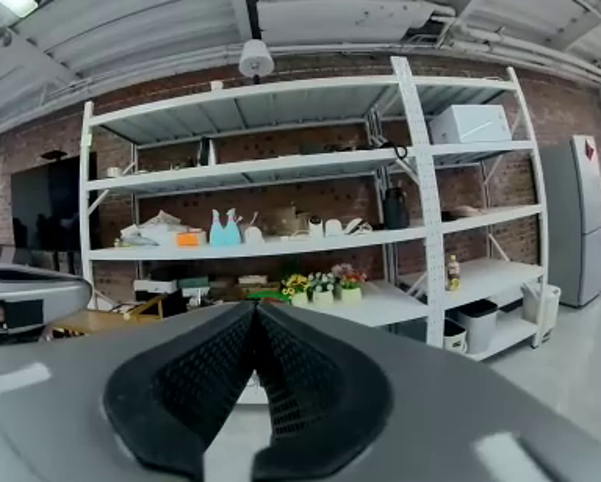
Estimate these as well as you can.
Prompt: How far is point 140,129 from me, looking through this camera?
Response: 125 cm

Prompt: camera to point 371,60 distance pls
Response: 165 cm

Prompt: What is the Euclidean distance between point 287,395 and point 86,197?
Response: 156 cm

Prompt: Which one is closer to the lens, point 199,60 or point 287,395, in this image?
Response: Point 287,395

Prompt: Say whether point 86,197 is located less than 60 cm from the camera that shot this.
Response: No

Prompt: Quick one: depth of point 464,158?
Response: 163 cm

